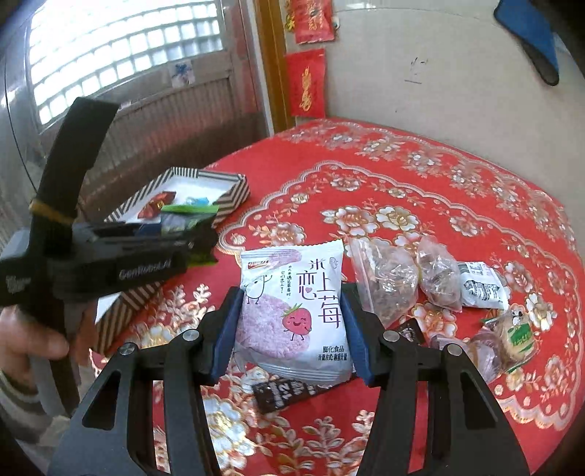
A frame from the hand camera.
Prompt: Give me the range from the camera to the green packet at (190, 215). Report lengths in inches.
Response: About 7.1 in.

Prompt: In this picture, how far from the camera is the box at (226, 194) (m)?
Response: About 0.305 m.

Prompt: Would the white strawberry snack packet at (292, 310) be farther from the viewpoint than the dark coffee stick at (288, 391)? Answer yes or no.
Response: No.

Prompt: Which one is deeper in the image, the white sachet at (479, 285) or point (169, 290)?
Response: Point (169, 290).

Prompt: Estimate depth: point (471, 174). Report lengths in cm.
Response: About 35.1 cm.

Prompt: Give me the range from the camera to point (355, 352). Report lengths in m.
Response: About 0.083 m.

